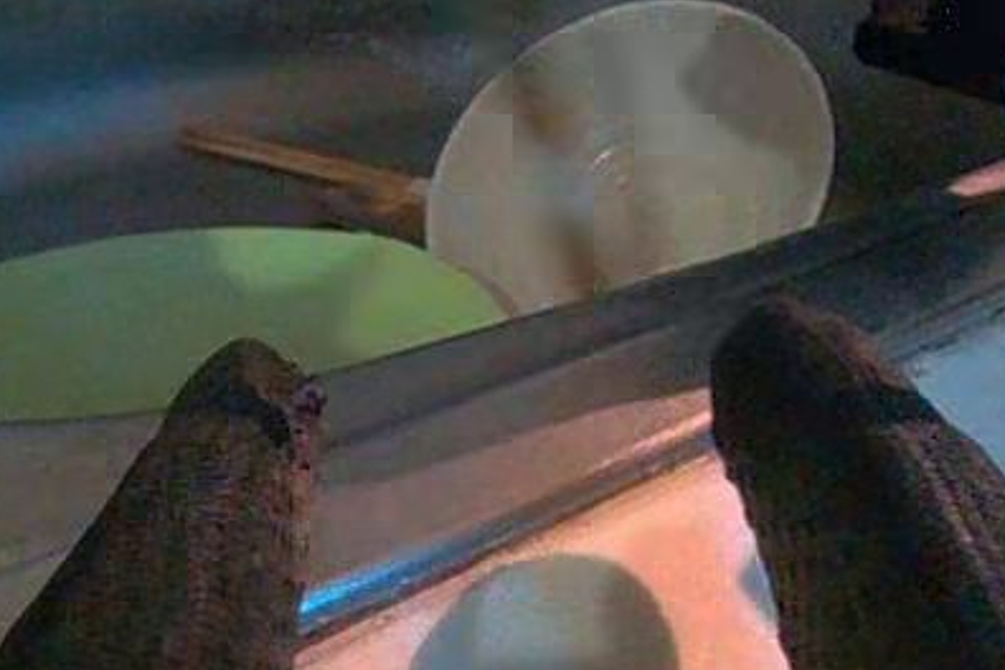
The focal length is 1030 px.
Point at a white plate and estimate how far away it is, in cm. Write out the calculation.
Position in the image: (635, 166)
Opposite edges: (427, 207), (822, 83)
Size in pixels = √((822 − 427)² + (207 − 83)²) = 414 px
Physical size ≈ 15.8 cm
Distance from the camera = focal length × physical size ÷ size in pixels = 1030 × 15.8 ÷ 414 = 39.3 cm
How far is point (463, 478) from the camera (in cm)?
12.3
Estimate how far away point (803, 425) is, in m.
0.084
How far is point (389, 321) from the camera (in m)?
0.387
